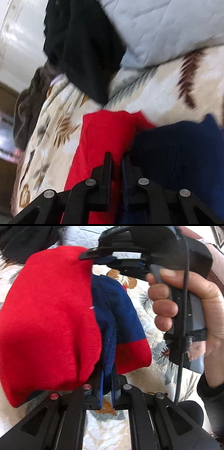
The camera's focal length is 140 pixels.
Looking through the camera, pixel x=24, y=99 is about 0.617 meters away.
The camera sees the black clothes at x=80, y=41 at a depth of 0.254 meters.
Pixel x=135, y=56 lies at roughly 0.258 meters from the camera.
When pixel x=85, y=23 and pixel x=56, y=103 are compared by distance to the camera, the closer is pixel x=85, y=23.
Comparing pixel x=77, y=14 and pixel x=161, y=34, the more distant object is pixel x=77, y=14.
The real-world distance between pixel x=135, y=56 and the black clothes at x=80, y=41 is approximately 0.119 meters.
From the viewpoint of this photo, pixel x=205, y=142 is 0.114 meters away.
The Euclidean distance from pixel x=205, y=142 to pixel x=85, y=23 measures 0.300 meters.
